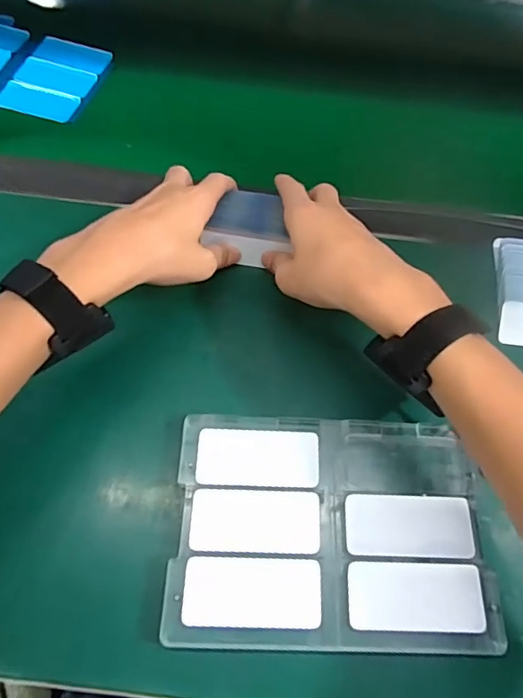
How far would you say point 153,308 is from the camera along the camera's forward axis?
407 mm

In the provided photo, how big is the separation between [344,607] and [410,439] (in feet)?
0.37

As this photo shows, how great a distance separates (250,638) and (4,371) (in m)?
0.21

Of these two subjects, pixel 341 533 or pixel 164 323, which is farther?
pixel 164 323

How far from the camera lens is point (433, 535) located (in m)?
0.34

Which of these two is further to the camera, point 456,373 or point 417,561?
point 417,561

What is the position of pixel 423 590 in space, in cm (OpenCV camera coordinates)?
(10.0, 14.6, 33.3)

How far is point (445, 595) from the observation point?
0.33 m

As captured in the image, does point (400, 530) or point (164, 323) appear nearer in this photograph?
point (400, 530)

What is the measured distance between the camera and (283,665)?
0.32 m

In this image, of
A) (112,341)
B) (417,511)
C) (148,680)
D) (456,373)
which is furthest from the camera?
(112,341)

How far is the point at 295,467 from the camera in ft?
1.17

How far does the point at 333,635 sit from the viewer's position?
32.2cm

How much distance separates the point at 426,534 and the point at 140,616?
0.595 feet

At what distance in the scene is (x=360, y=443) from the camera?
0.36m

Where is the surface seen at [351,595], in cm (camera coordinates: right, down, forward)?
(5.5, 14.6, 33.0)

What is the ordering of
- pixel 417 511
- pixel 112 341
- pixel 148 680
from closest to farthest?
pixel 148 680
pixel 417 511
pixel 112 341

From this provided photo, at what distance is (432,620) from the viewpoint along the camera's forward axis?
0.33m

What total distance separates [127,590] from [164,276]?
7.68 inches

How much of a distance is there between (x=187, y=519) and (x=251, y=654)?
0.271 ft

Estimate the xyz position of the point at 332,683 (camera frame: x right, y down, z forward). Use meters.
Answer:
(0.041, 0.188, 0.318)

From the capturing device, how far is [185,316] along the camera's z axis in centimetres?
41.1

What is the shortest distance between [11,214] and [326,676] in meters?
0.48
